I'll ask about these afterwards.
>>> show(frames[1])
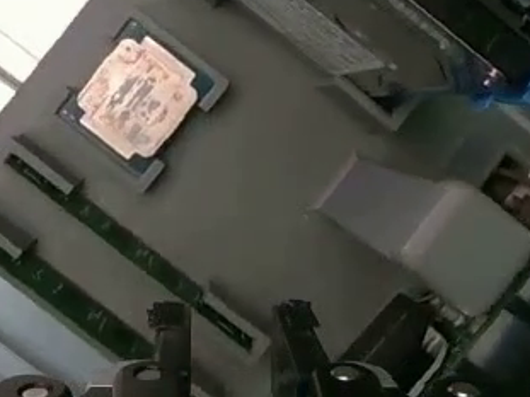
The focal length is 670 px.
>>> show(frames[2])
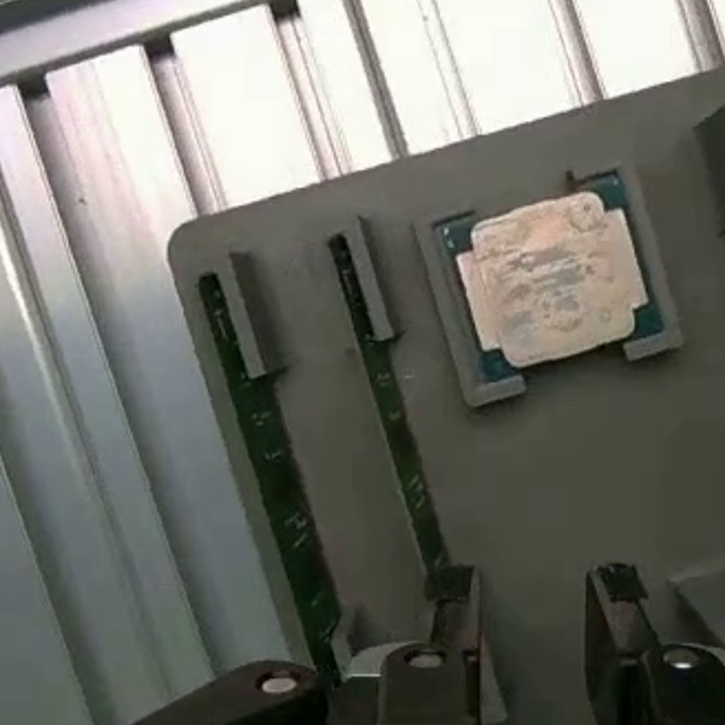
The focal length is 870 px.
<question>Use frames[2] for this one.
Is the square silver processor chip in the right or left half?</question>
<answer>right</answer>
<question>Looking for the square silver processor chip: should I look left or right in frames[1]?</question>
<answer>left</answer>
